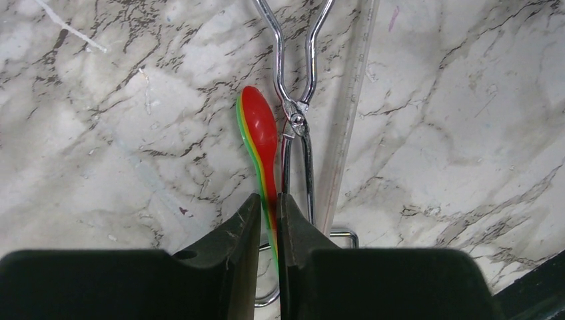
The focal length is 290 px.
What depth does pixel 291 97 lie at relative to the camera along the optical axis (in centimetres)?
14.1

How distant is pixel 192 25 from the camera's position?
0.408 ft

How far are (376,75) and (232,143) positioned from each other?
0.268 feet

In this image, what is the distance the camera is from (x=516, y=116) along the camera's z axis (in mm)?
176

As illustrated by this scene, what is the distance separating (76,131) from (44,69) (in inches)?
1.06

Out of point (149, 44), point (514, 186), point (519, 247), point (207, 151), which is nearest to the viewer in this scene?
point (149, 44)

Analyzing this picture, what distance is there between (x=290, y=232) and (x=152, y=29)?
10.2cm

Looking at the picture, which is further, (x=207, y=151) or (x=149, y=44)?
(x=207, y=151)

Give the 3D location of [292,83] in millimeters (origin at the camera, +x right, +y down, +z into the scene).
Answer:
(3, -39, 141)

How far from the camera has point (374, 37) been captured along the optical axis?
142 mm

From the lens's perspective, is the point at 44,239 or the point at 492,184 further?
the point at 492,184

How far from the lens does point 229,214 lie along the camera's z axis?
0.159 meters

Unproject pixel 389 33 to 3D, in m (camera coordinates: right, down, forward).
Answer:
(0.052, -0.065, 0.143)

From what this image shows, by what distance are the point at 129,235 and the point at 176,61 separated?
93mm

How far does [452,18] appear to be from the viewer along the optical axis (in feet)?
0.481

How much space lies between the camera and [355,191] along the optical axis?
0.170 meters

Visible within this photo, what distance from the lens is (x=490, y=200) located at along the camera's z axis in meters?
0.195
